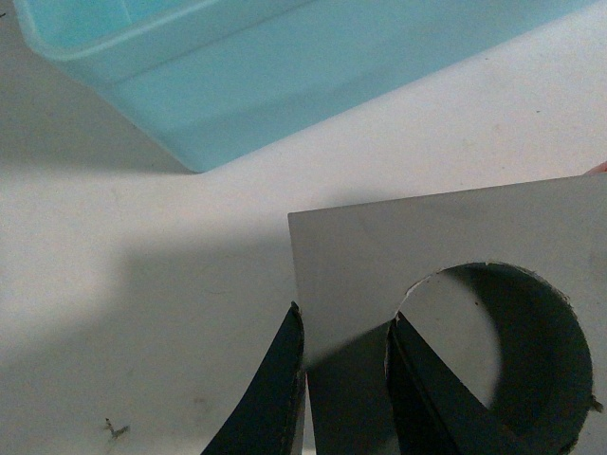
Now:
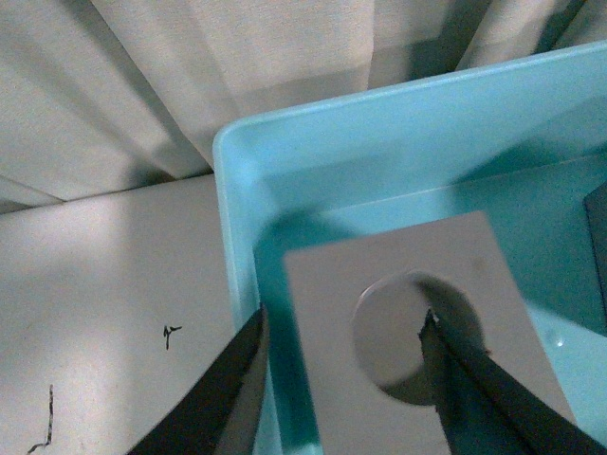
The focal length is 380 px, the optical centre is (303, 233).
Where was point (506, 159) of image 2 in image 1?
out of view
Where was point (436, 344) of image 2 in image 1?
on the gripper
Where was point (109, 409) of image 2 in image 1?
out of view
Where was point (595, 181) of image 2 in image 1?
out of view
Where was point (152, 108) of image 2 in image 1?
out of view
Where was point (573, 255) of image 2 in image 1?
out of view
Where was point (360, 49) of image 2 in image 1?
out of view
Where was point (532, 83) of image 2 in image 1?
out of view
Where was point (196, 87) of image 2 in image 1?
out of view
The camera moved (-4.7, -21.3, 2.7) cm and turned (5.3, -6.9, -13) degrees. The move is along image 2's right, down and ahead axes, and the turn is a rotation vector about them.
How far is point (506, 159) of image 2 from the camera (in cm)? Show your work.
In image 1: out of view, so can't triangulate
Depth ≈ 24.3 cm
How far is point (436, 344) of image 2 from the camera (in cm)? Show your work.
In image 1: it moves with the camera, so can't triangulate
Depth ≈ 8.9 cm
